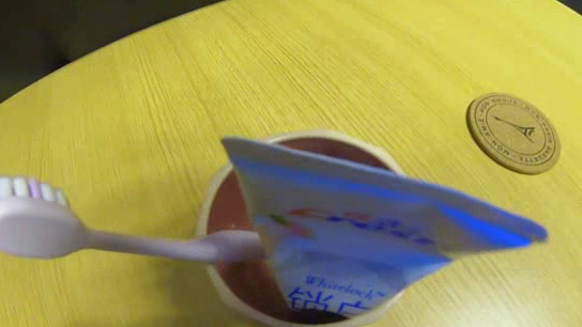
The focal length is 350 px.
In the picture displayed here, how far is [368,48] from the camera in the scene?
0.327m

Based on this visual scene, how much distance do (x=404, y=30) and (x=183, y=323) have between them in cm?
38.2

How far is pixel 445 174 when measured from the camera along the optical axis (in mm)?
237

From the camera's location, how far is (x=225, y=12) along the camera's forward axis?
382mm

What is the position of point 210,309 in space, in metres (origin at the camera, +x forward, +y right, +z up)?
(0.188, -0.050, -0.101)

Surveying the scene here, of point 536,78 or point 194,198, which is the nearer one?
point 194,198

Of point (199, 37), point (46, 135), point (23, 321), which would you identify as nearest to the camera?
point (23, 321)

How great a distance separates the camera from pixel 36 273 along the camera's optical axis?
0.656 ft

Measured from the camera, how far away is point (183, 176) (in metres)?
0.247

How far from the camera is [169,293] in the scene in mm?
194

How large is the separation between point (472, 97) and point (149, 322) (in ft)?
1.093

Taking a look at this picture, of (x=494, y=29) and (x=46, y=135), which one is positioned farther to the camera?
(x=494, y=29)

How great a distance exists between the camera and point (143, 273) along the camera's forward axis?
0.665 ft

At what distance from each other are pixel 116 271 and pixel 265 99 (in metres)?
0.197

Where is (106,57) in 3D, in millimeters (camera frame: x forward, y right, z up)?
(348, -219, 147)

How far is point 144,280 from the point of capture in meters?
0.200

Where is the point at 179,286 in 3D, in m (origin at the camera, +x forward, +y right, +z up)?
(0.197, -0.072, -0.089)

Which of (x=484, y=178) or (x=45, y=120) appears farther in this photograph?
(x=45, y=120)

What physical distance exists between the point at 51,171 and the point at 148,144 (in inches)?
3.97

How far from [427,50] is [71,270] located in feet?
1.306

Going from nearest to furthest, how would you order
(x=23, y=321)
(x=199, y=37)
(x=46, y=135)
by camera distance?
(x=23, y=321)
(x=46, y=135)
(x=199, y=37)

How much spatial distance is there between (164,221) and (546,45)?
0.505 meters

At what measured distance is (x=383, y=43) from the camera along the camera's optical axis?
1.088 feet
